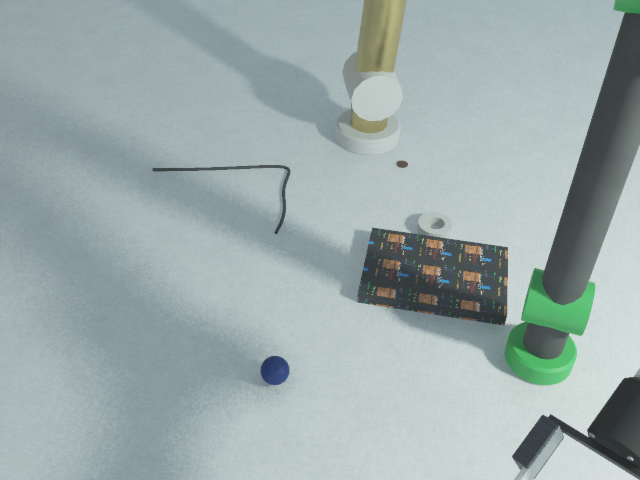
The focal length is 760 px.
Out of the ball located at x=275, y=370 and the book located at x=435, y=276, the one further from the camera is the book.
Out of the spot at pixel x=536, y=333 and the spot at pixel x=353, y=83, the one further from the camera is the spot at pixel x=353, y=83.
Out of the spot at pixel x=347, y=34 and the spot at pixel x=171, y=377, the one further from the camera is the spot at pixel x=347, y=34.
Out of the spot at pixel x=345, y=95 and the spot at pixel x=276, y=229, the one further from the camera is the spot at pixel x=345, y=95.
